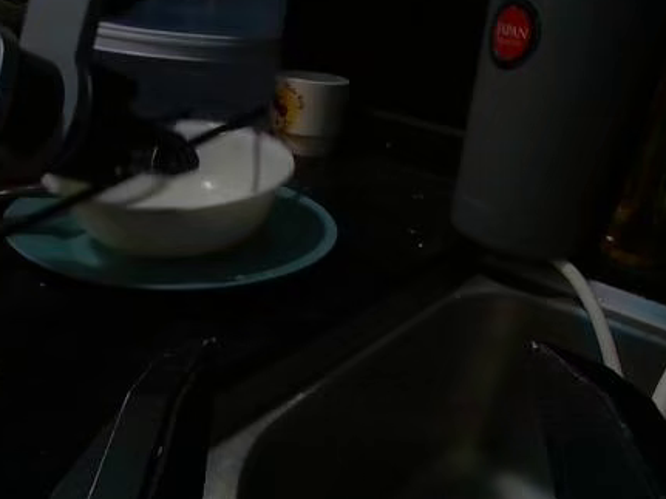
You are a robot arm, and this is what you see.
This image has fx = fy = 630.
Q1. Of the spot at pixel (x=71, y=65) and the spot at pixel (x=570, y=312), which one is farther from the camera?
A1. the spot at pixel (x=570, y=312)

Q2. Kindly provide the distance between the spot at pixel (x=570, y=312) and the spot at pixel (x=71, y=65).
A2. 14.7 inches

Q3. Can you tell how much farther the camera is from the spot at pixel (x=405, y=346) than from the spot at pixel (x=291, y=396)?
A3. 3.2 inches

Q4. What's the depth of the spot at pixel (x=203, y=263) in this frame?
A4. 15.0 inches

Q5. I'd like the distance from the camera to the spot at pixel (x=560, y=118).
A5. 16.7 inches

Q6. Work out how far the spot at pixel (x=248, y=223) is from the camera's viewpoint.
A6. 14.9 inches

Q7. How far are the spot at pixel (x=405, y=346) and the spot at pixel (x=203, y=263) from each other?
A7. 5.7 inches

